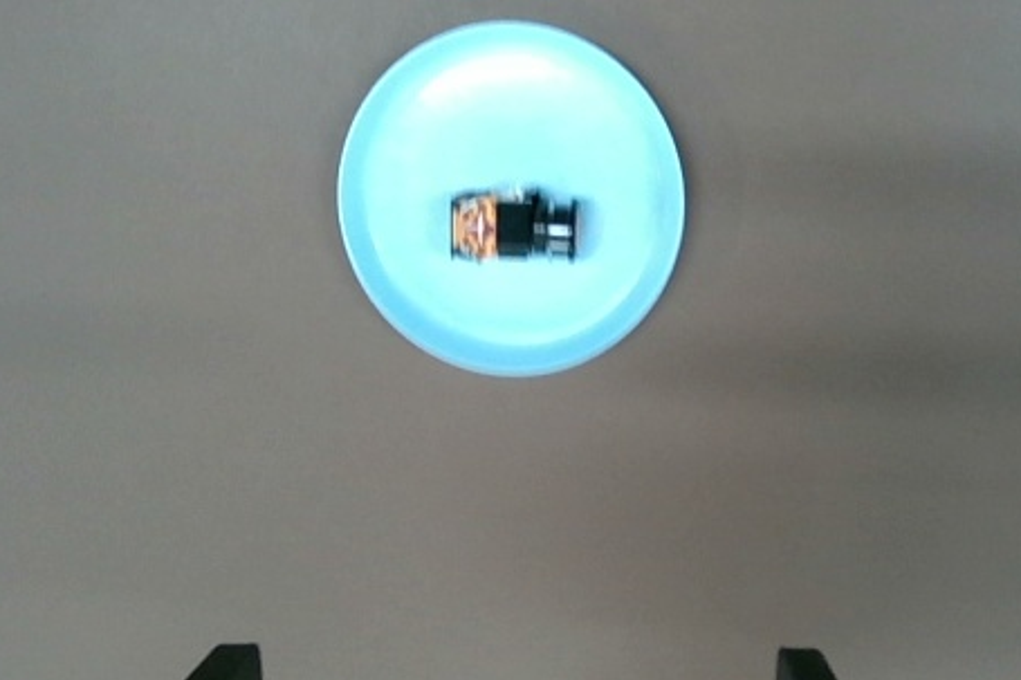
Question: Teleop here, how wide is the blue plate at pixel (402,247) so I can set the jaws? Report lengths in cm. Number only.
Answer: 18.5

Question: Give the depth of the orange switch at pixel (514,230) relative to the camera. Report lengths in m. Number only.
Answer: 0.454

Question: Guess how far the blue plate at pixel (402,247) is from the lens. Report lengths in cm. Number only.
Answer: 48.3

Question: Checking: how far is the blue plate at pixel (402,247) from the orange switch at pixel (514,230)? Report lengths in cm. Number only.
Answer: 7.0

